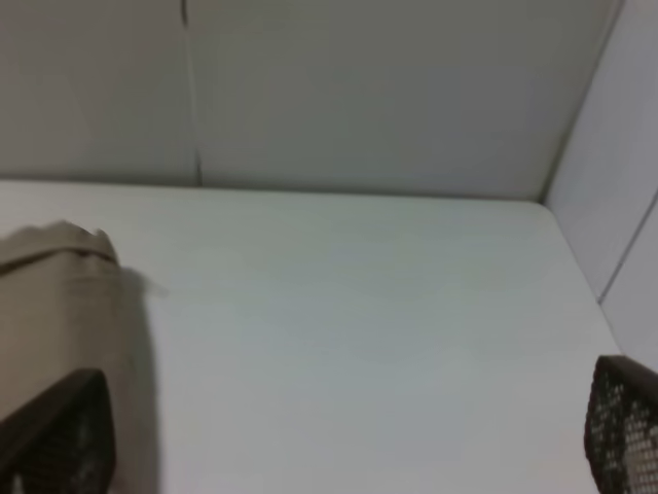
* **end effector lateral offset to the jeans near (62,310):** Left: 20.6 cm.
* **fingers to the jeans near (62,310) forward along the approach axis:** 32.7 cm.
